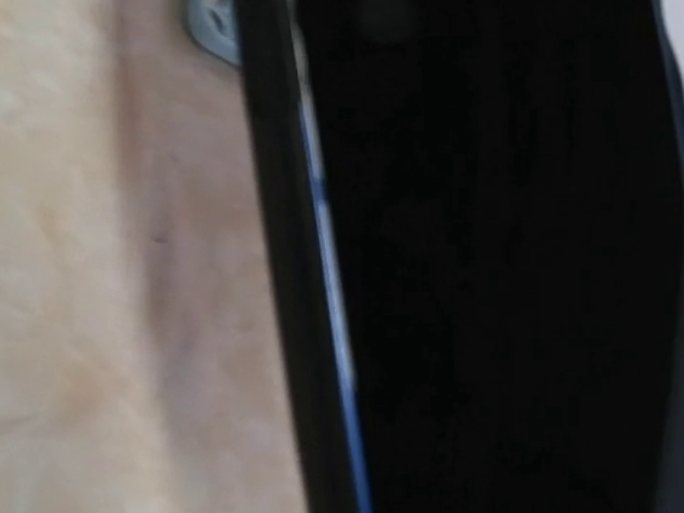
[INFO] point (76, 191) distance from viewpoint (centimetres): 26
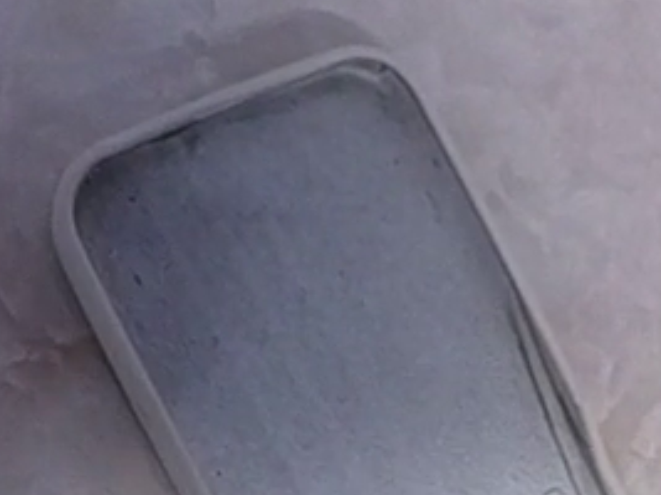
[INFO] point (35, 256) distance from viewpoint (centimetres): 15
